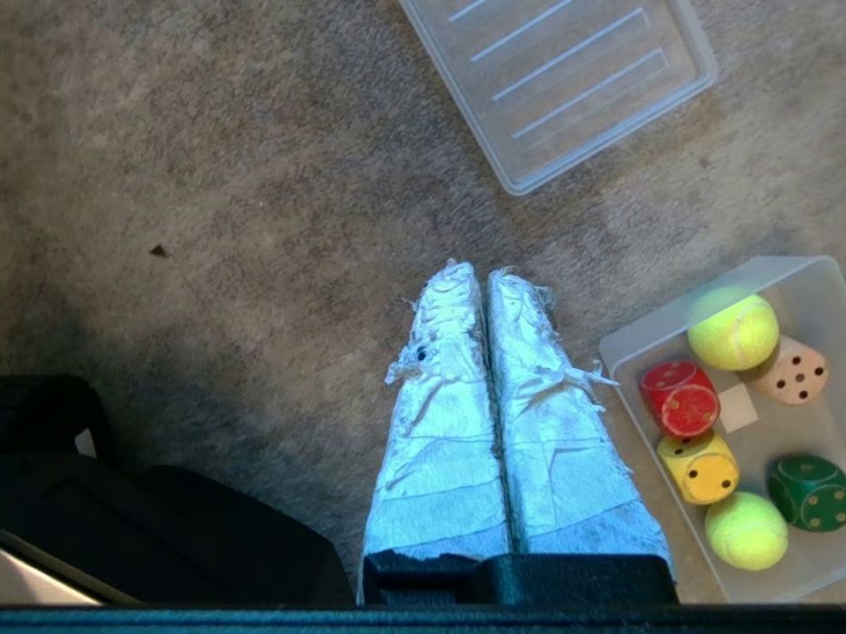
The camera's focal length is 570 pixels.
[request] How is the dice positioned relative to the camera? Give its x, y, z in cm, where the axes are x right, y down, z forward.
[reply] (32.0, 13.6, 48.0)
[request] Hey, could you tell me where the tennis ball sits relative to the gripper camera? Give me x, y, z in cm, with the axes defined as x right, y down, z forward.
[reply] (26.7, 17.4, 48.1)
